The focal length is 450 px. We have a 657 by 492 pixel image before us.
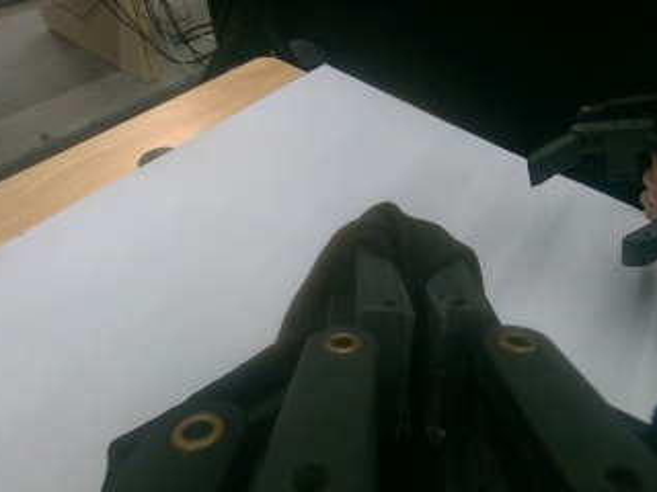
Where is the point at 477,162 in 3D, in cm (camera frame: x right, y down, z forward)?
(16.3, -9.1, 47.7)

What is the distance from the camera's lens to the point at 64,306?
333 mm

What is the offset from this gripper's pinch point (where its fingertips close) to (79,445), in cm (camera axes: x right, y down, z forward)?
(-16.4, 11.1, 15.9)

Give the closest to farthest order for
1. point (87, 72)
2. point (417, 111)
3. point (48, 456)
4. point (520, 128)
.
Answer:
point (48, 456) → point (417, 111) → point (520, 128) → point (87, 72)

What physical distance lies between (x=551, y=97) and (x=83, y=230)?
3.788ft

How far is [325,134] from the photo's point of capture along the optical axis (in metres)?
0.49

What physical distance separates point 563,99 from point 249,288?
1.10 m

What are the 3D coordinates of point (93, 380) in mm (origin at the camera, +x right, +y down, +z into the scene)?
(-152, 88, 298)

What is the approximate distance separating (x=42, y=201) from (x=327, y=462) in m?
0.46

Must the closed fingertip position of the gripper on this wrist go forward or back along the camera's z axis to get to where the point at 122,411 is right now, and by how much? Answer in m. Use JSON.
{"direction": "forward", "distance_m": 0.174}

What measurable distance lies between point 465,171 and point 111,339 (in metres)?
0.36

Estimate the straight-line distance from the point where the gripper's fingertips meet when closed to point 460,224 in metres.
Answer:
0.32

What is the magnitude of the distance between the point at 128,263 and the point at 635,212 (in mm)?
486

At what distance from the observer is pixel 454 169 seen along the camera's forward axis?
1.532ft

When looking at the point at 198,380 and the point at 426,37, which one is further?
the point at 426,37

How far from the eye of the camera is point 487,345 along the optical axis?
0.225ft

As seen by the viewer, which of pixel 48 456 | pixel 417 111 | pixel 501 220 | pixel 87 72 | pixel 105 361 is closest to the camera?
pixel 48 456

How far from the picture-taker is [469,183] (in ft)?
1.49

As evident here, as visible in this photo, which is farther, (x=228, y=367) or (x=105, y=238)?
(x=105, y=238)

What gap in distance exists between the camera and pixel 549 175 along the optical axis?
31.3cm

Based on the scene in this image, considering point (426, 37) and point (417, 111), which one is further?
point (426, 37)

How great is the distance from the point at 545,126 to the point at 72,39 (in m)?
1.74

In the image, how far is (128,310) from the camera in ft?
1.09

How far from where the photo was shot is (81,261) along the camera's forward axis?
1.178 ft

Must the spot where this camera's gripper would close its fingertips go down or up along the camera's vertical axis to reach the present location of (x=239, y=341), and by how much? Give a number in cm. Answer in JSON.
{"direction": "down", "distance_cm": 6.1}

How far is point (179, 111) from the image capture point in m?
0.53

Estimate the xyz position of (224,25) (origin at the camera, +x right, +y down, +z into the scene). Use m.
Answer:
(-0.321, -0.688, 1.405)
